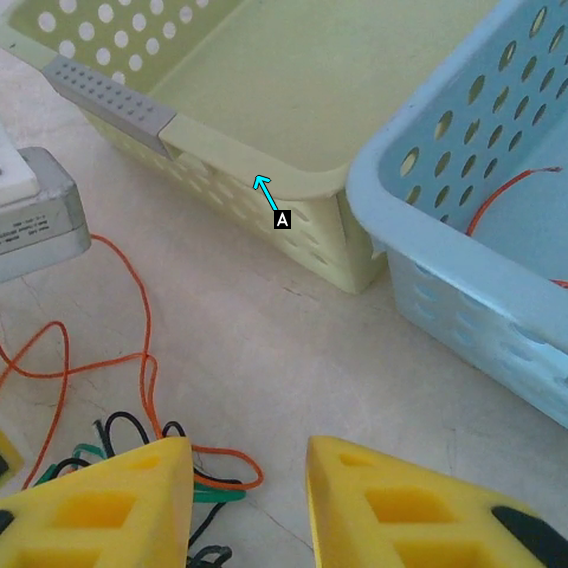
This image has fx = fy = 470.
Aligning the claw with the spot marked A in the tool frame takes 0.1 inches right and 1.7 inches up.
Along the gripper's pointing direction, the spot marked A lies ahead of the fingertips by 2.2 inches.
